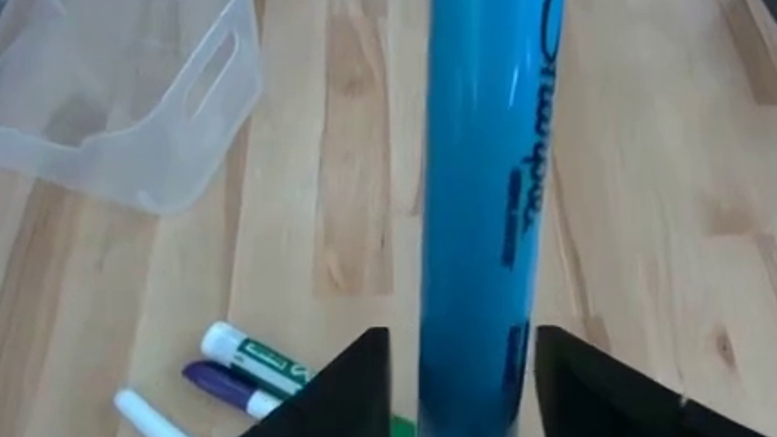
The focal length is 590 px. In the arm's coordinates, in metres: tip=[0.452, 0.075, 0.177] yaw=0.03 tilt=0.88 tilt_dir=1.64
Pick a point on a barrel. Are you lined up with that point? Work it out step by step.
Barrel: at (488, 208)
Where the gripper would land, going straight down: (475, 357)
Offset right in the picture ≈ 0.000 m
Offset up in the picture ≈ 0.006 m
Picture right, in the arm's axes = (cos(yaw), sin(yaw)) = (cos(0.03), sin(0.03)) = (1.000, 0.030)
Picture up, in the arm's axes = (-sin(yaw), cos(yaw)) = (-0.030, 1.000)
Move = offset right · picture right + offset up · picture up = 0.000 · (1.000, 0.030) + 0.006 · (-0.030, 1.000) = (0.000, 0.006) m
Target = tip + move = (0.452, 0.075) + (0.000, 0.006) = (0.452, 0.081) m
Distance to move = √(0.000² + 0.006²) = 0.006 m
Lined up (within 0.02 m)? 0.006 < 0.02, so yes
